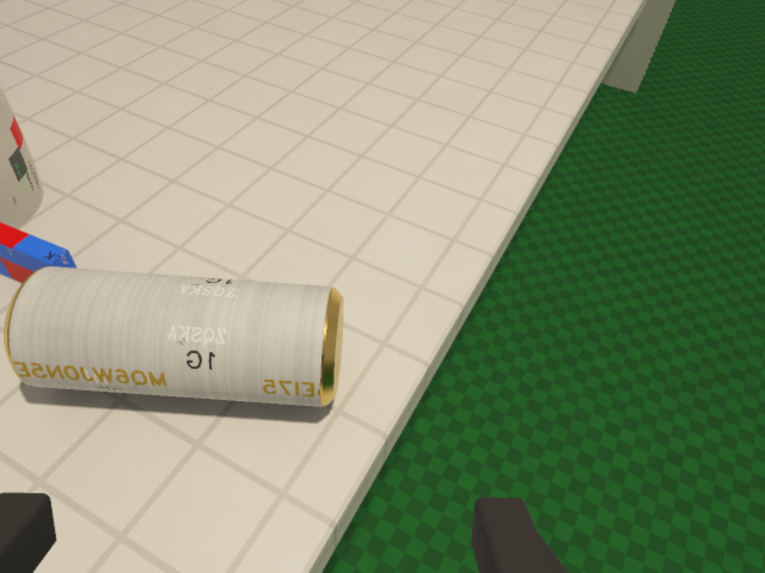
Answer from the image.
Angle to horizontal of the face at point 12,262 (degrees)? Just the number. 90
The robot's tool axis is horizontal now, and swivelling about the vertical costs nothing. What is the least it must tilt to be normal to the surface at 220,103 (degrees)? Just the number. 90
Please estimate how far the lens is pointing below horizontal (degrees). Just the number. 48
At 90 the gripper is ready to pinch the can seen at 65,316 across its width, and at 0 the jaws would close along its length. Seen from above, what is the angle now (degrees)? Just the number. 3
